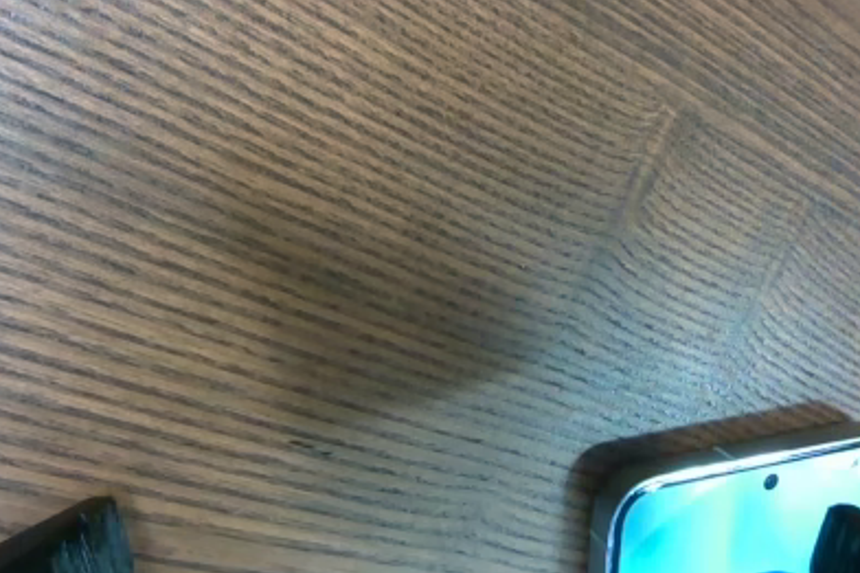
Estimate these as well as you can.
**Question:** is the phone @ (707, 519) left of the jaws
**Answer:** no

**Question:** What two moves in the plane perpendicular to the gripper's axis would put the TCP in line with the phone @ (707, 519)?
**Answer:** 1.7 inches to the right, 0.9 inches down

